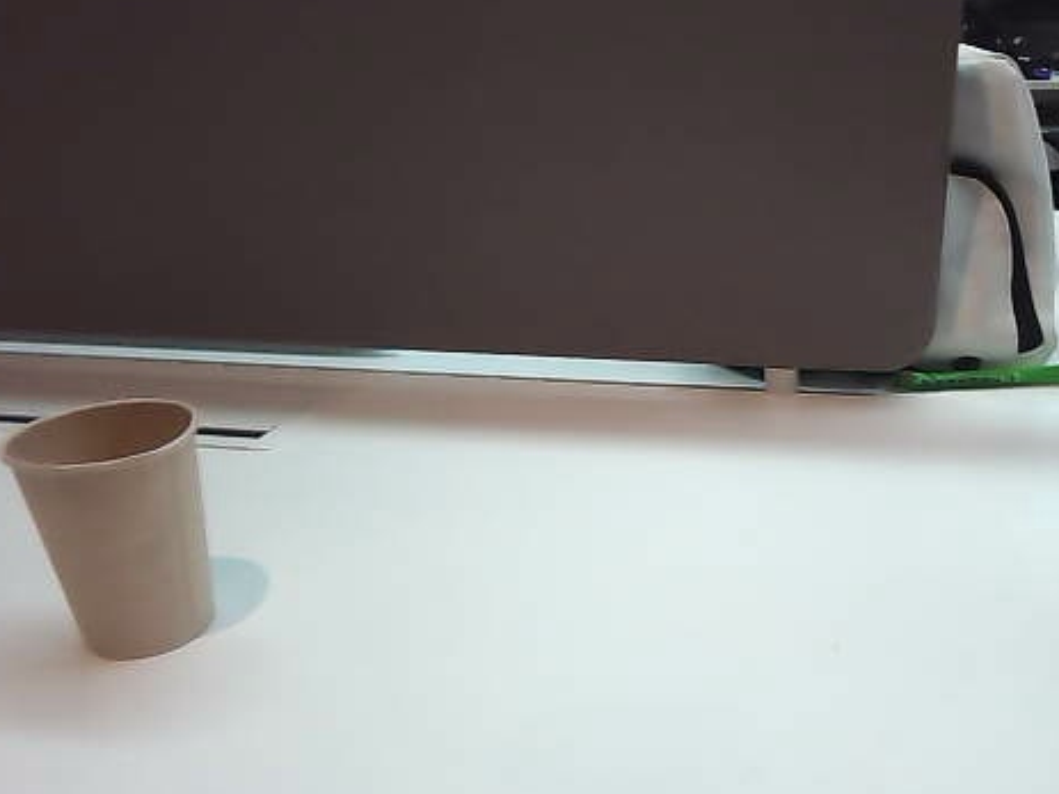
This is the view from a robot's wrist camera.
How long is the cup @ <108, 467> from one end to the other, in centimeters? Answer in a sentence.
It measures roughly 11 cm.
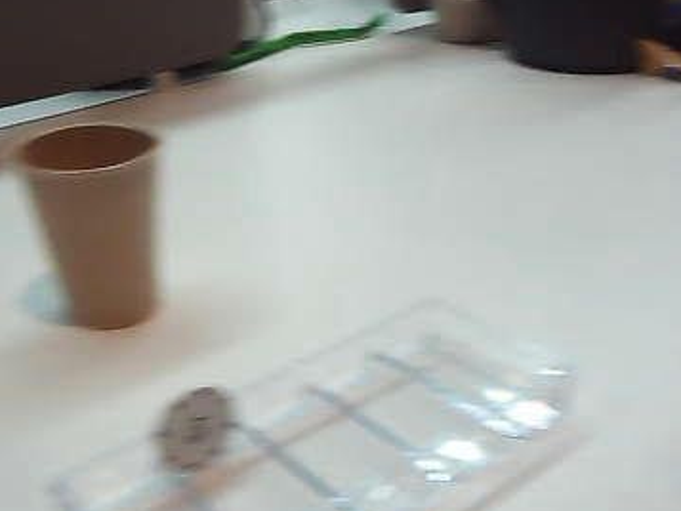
How long is the tan paper cup @ <90, 178> from one end to the other, in centimeters? Answer in a sentence.
It measures roughly 11 cm.
